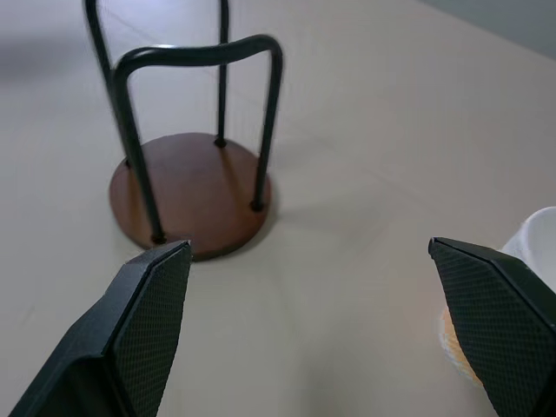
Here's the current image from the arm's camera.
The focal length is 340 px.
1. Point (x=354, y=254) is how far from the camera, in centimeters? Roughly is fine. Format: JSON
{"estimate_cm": 21}
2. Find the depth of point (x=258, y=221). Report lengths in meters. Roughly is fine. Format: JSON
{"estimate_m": 0.22}
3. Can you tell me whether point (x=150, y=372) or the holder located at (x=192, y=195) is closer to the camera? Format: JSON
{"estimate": "point (x=150, y=372)"}
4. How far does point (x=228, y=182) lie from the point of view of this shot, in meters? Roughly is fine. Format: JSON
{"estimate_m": 0.23}
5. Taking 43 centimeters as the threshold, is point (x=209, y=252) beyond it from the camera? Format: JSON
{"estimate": false}
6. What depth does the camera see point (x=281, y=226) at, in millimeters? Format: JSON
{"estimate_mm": 218}
